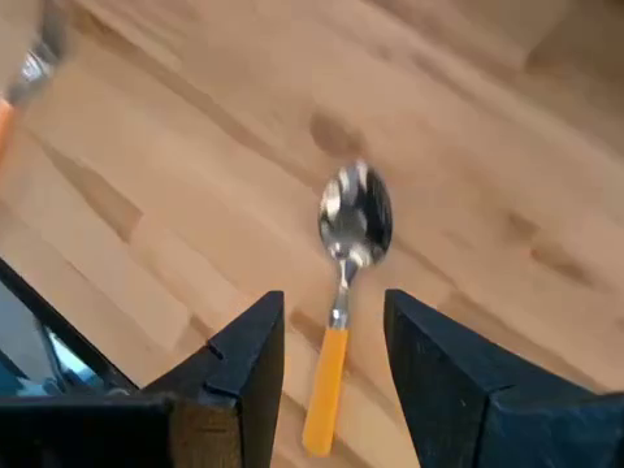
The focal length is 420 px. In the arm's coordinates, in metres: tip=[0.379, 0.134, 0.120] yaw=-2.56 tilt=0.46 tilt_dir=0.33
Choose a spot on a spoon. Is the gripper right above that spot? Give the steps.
Spoon: pixel (356, 213)
Where the gripper would land: (426, 214)
Gap right in the image ≈ -0.033 m
Gap up in the image ≈ 0.000 m
Image right, in the arm's axes = (cos(yaw), sin(yaw)) = (cos(-2.56), sin(-2.56)) = (-0.836, -0.549)
Image up, in the arm's axes = (-sin(yaw), cos(yaw)) = (0.549, -0.836)
Move = gap right × image right + gap up × image up = -0.033 × (-0.836, -0.549) + 0.000 × (0.549, -0.836) = (0.028, 0.018) m
New position = tip + move = (0.379, 0.134) + (0.028, 0.018) = (0.407, 0.152) m
Distance to move = √(0.028² + 0.018²) = 0.033 m
Lined up (within 0.02 m)? 0.033 ≥ 0.02, so no
